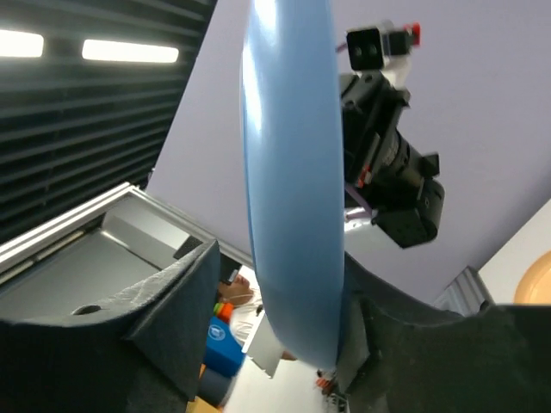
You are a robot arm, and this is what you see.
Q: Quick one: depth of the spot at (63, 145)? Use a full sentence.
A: From where the picture was taken, the spot at (63, 145) is about 2698 mm away.
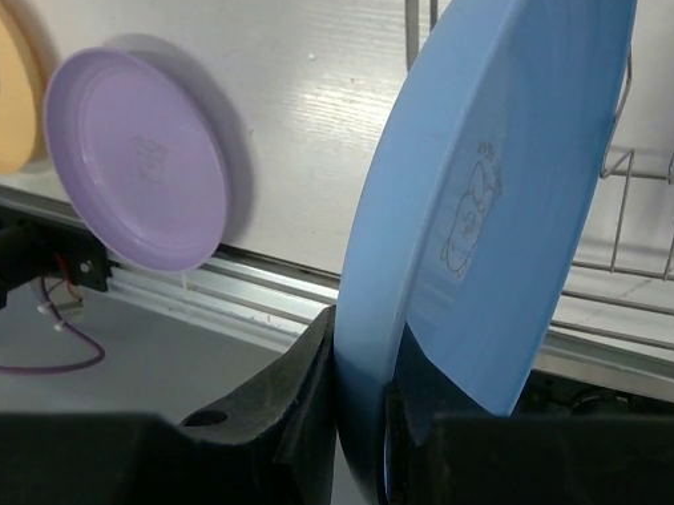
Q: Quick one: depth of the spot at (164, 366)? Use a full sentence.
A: From where the picture was taken, the spot at (164, 366) is about 617 mm away.
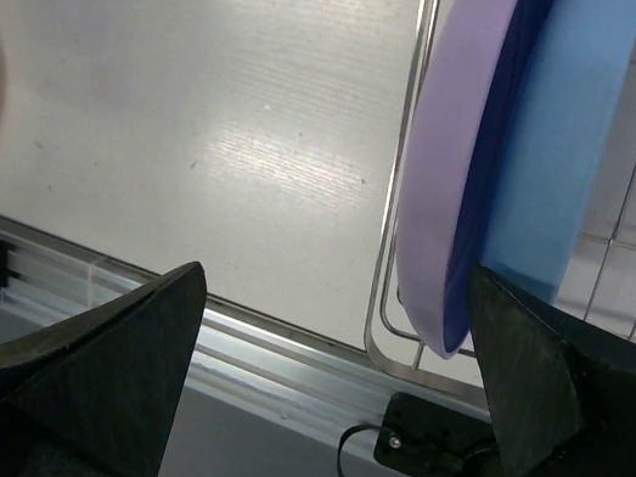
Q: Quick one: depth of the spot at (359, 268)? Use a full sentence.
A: From where the picture was taken, the spot at (359, 268) is about 380 mm away.
